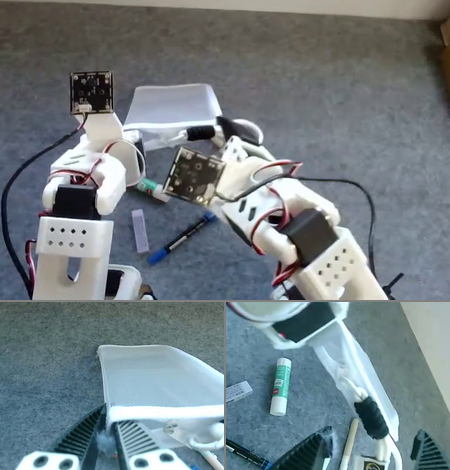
Q1. How far away from the viewer does the pen at pixel (347, 457) sit in centimetres?
A1. 28.8 centimetres

Q2. what depth is pixel (241, 347) at
Use centimetres.
A2. 28.1 centimetres

Q3. Depth ordering question: pixel (244, 452) in front of pixel (294, 384) relative to the camera?
A3. Yes

Q4. Next: pixel (396, 312) or pixel (253, 364), which is closer to the camera?
A4. Pixel (253, 364)

Q5. At what distance from the camera does pixel (226, 446) appear in centimetres?
A5. 22.6 centimetres

